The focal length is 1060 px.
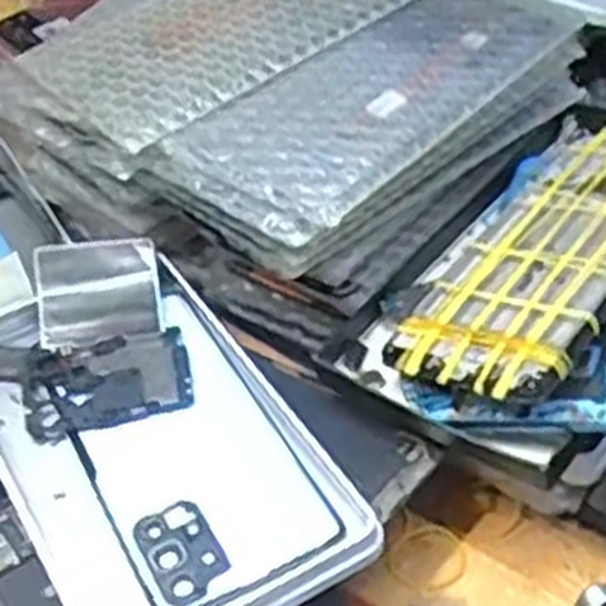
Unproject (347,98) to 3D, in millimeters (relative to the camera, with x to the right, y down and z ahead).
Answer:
(17, -79, 414)

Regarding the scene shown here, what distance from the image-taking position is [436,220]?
1.455ft

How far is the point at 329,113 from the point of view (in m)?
0.408

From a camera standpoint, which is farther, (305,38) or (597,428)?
(305,38)

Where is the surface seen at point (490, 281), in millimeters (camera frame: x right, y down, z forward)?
(70, -8, 395)

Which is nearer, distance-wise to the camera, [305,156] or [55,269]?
[305,156]

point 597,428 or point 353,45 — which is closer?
point 597,428

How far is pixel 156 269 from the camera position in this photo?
45.3cm

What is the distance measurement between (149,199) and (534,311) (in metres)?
0.183

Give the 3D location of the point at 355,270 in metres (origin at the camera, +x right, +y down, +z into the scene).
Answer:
(0.021, -0.013, 0.417)

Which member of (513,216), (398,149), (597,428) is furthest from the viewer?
(513,216)

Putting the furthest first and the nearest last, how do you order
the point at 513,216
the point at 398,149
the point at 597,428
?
the point at 513,216
the point at 398,149
the point at 597,428

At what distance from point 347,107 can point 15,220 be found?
20.9 centimetres

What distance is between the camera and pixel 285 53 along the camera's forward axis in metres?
0.435

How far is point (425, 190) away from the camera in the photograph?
16.79 inches

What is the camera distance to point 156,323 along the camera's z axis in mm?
437

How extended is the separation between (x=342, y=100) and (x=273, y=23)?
0.183 feet

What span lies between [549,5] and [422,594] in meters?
0.252

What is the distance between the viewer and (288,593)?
1.099 feet

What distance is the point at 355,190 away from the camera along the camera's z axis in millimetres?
377

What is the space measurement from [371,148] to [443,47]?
0.245ft

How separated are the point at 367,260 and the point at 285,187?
0.056 metres

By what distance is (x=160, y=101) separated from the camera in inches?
16.39
